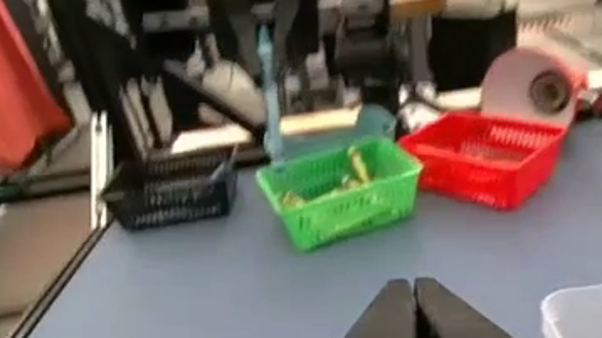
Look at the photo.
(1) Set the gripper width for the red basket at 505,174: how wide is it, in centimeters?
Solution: I'd put it at 15.8 centimeters.
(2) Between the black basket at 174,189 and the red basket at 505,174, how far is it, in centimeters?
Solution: Somewhere around 35.6 centimeters.
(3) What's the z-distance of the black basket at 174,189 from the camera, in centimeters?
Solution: 61.1 centimeters or so.
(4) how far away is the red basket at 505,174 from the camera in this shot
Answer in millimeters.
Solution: Estimated at 525 millimeters.
